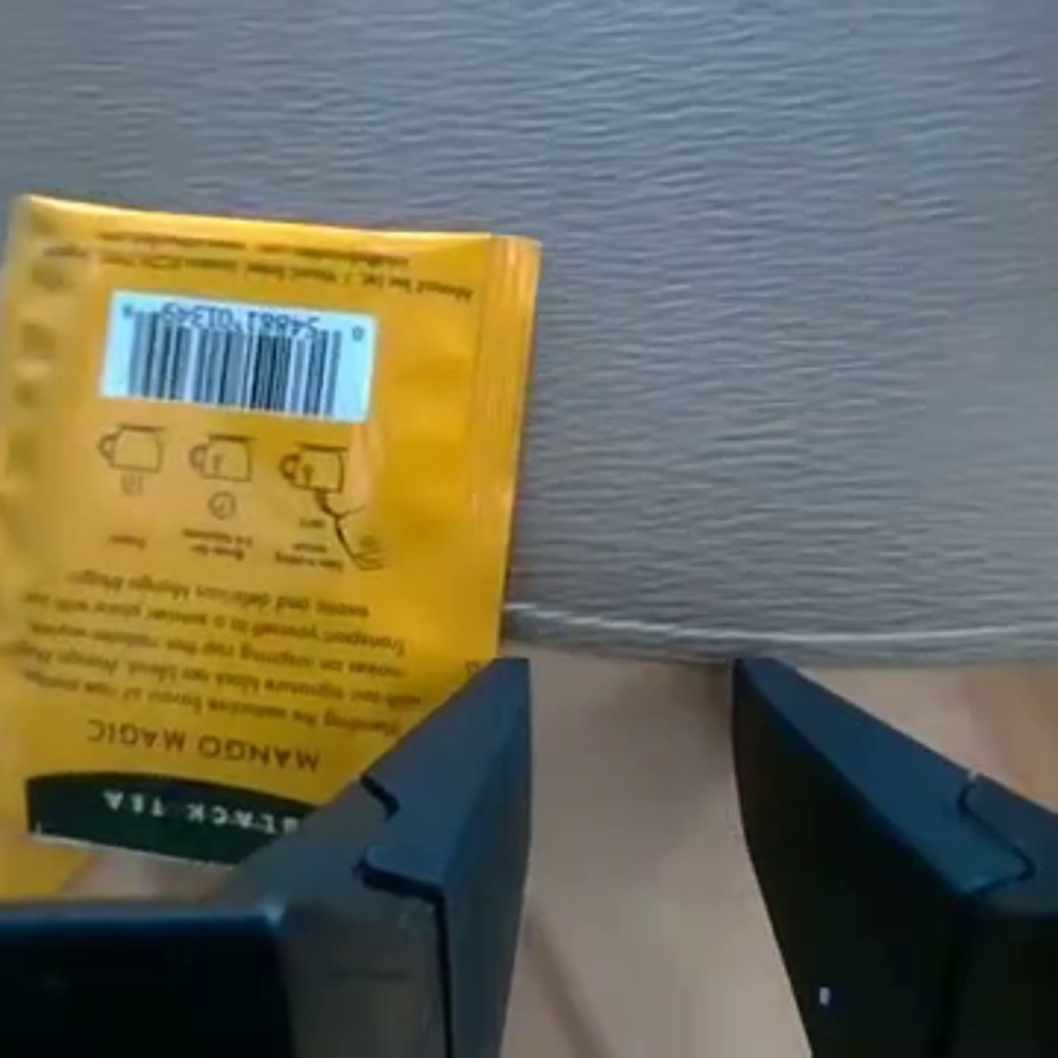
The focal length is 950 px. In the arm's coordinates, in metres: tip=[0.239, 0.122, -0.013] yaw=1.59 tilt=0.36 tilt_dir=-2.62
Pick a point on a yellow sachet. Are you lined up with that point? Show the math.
Yellow sachet: pixel (248, 530)
Where the gripper would land: (644, 689)
Gap right in the picture: about -0.042 m
Gap up in the picture: about 0.019 m
Picture right, in the arm's axes = (cos(yaw), sin(yaw)) = (cos(1.59), sin(1.59)) = (-0.019, 1.000)
Picture up, in the arm's axes = (-sin(yaw), cos(yaw)) = (-1.000, -0.019)
Move = gap right * picture right + gap up * picture up = -0.042 * (-0.019, 1.000) + 0.019 * (-1.000, -0.019) = (-0.018, -0.042) m
Goal = tip + move = (0.239, 0.122) + (-0.018, -0.042) = (0.221, 0.080) m
Distance to move = sqrt((-0.018)^2 + (-0.042)^2) = 0.046 m
Lined up (within 0.02 m)? 0.046 >= 0.02, so no
